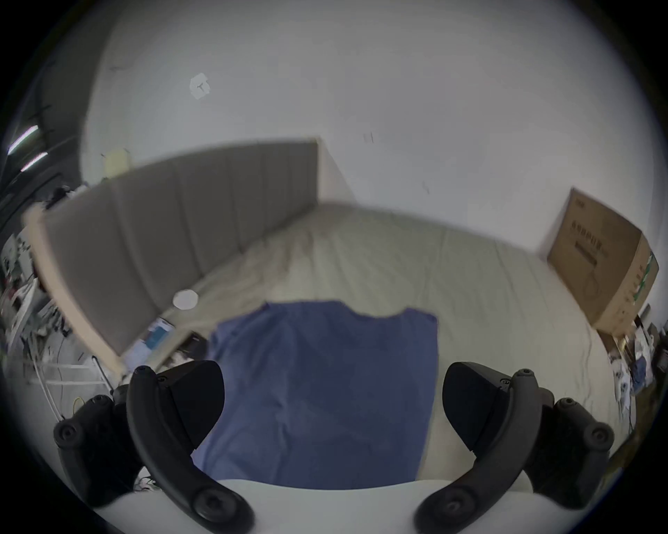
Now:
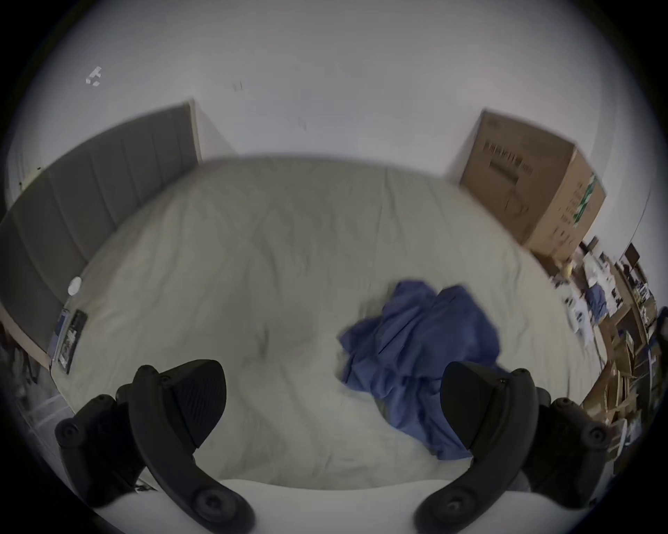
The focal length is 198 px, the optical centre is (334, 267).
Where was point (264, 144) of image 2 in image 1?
[387, 199]
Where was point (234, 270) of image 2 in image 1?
[419, 338]
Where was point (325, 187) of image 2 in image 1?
[459, 262]
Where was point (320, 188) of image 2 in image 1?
[456, 262]
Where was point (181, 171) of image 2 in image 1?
[304, 207]
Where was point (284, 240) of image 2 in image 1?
[450, 314]
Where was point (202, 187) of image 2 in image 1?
[344, 235]
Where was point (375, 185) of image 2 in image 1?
[494, 264]
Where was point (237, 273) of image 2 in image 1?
[423, 341]
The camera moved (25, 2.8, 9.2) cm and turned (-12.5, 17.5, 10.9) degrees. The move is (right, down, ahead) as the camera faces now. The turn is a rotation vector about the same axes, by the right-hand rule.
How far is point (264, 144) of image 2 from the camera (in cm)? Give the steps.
Same point in image 1: (387, 199)
Lens distortion: too large to triangulate
Estimated depth ≈ 84.9 cm
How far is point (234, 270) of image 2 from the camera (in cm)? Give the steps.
Same point in image 1: (419, 338)
Lens distortion: too large to triangulate
Estimated depth ≈ 32.7 cm
